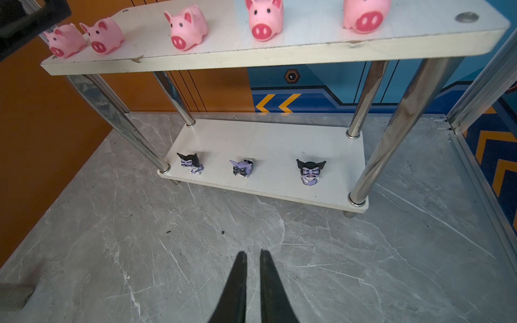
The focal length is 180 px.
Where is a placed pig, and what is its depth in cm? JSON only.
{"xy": [365, 12], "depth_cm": 13.0}
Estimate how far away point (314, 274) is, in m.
0.35
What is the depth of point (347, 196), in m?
0.36
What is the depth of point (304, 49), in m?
0.15
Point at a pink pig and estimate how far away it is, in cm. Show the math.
Pixel: (264, 10)
Edges: (249, 20), (283, 20)
Size in the image = 283 − 249 = 34 px
Actual size ≈ 2.9 cm
Distance = focal length × actual size / size in the image = 180 × 2.9 / 34 = 15.4 cm
